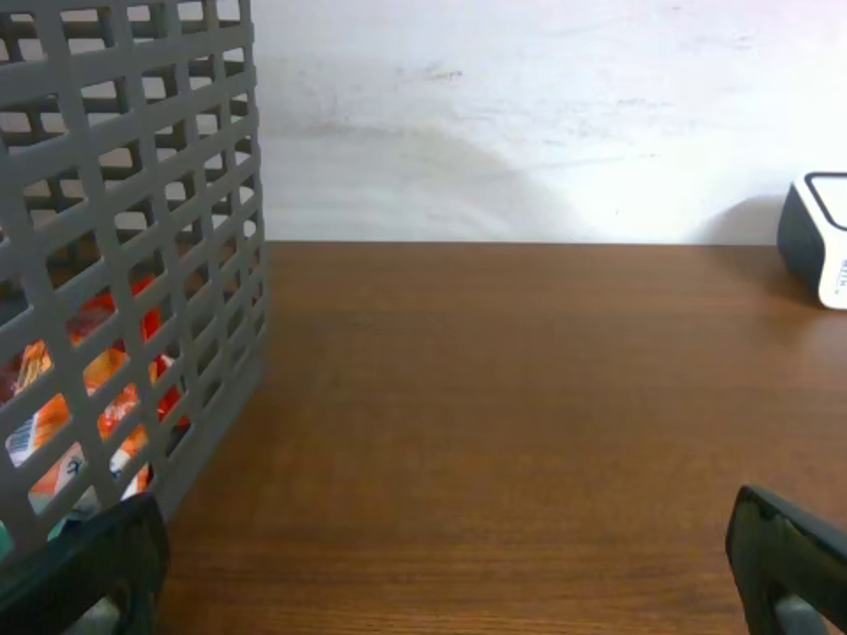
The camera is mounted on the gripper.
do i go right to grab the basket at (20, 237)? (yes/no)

no

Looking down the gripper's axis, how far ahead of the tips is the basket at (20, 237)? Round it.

~0.09 metres

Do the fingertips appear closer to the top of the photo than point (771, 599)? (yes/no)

yes

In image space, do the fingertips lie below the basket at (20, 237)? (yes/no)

yes

